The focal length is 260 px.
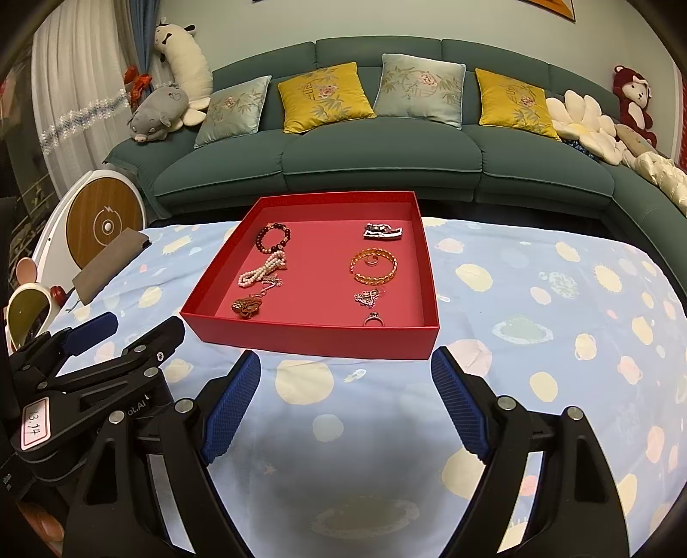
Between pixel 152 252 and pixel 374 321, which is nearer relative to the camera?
pixel 374 321

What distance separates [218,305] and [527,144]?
1.10 m

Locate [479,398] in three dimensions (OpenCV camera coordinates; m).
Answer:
(0.043, 0.038, 0.070)

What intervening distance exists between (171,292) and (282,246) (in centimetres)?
17.9

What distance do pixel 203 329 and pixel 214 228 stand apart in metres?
0.27

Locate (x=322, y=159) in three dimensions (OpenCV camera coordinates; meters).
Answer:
(-0.071, -0.405, 0.830)

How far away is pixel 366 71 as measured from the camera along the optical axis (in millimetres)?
1062

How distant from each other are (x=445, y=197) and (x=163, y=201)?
4.081ft

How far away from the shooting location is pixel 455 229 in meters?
0.36

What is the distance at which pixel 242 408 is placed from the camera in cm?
8.5

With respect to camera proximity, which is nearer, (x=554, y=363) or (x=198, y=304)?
(x=554, y=363)

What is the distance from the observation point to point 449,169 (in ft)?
2.52

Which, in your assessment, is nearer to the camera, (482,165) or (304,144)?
(482,165)

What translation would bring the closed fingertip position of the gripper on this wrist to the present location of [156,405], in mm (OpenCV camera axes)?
(-78, 16, -50)

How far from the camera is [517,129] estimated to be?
851 millimetres

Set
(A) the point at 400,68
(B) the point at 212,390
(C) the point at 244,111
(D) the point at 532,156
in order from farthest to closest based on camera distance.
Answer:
(C) the point at 244,111 > (A) the point at 400,68 > (D) the point at 532,156 > (B) the point at 212,390

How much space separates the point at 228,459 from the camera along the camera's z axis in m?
0.16

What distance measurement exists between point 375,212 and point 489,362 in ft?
0.87

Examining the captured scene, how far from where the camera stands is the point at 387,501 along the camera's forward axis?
13.5cm

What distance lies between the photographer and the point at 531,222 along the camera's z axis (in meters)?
0.95

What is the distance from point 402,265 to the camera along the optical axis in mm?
315

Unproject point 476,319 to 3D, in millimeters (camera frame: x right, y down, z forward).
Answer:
(136, 42, 245)

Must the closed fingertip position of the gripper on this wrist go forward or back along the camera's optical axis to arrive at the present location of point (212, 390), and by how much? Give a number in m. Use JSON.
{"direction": "back", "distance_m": 0.054}

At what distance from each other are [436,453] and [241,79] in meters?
1.82

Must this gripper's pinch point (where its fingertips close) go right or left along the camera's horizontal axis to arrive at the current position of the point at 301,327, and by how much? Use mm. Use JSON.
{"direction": "left", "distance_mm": 34}

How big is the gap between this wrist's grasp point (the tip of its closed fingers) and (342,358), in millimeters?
106

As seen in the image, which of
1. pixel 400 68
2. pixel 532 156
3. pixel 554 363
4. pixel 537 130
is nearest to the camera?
pixel 554 363
